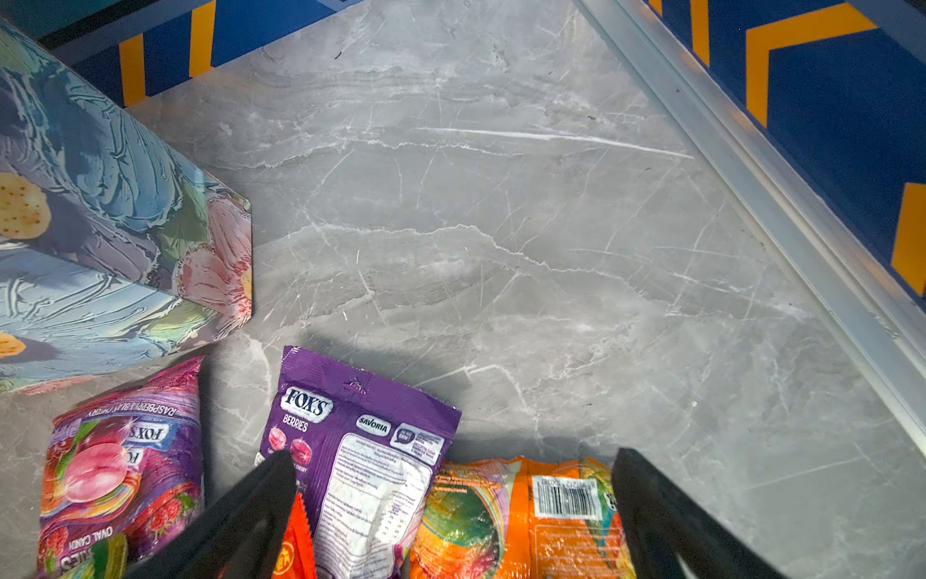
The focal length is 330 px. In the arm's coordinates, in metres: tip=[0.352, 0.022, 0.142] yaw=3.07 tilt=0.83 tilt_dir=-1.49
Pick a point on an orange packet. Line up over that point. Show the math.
Orange packet: pixel (297, 556)
Where the gripper would land: (482, 432)
Offset right in the picture ~ -0.095 m
Offset up in the picture ~ -0.052 m
Picture right, in the arm's axes = (cos(yaw), sin(yaw)) = (cos(3.07), sin(3.07)) = (-0.997, 0.072)
Picture up, in the arm's axes = (-sin(yaw), cos(yaw)) = (-0.072, -0.997)
Move = offset right * picture right + offset up * picture up = -0.095 * (-0.997, 0.072) + (-0.052) * (-0.072, -0.997) = (0.098, 0.045) m
New position = tip + move = (0.352, 0.022) + (0.098, 0.045) = (0.450, 0.067) m
Length of the move = sqrt(0.098**2 + 0.045**2) = 0.108 m
Already lined up (within 0.02 m)? 0.108 >= 0.02, so no
